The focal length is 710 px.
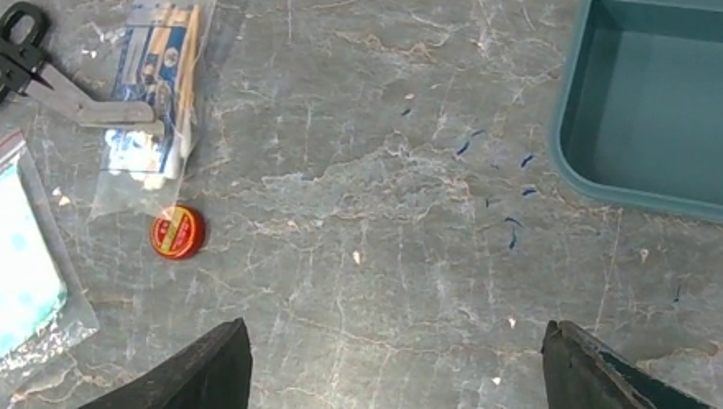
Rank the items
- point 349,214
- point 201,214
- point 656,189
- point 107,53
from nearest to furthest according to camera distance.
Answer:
point 656,189, point 349,214, point 201,214, point 107,53

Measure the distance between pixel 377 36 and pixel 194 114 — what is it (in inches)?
3.76

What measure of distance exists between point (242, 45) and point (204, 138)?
0.049 m

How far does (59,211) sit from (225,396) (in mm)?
277

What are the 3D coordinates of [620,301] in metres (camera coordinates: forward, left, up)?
(0.269, -0.101, -0.038)

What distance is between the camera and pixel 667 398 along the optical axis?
9.5 cm

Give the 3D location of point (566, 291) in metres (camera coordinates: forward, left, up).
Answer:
(0.277, -0.082, -0.035)

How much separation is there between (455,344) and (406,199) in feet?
0.216

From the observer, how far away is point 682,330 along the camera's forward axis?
259mm

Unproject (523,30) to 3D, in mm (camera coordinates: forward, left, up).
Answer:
(308, -70, 75)

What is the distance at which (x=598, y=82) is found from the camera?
0.952 ft

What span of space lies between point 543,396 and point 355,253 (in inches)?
3.91

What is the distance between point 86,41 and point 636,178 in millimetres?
287

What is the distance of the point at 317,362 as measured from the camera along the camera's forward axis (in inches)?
11.99

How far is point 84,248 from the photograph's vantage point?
0.359m

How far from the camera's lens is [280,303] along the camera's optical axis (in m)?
0.317

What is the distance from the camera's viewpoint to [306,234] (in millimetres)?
321

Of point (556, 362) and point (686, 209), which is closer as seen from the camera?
point (556, 362)

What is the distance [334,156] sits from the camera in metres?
0.324

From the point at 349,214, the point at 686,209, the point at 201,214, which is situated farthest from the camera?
the point at 201,214

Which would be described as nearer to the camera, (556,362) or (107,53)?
(556,362)

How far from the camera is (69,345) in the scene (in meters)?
0.348

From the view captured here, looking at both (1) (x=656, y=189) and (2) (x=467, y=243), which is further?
(2) (x=467, y=243)
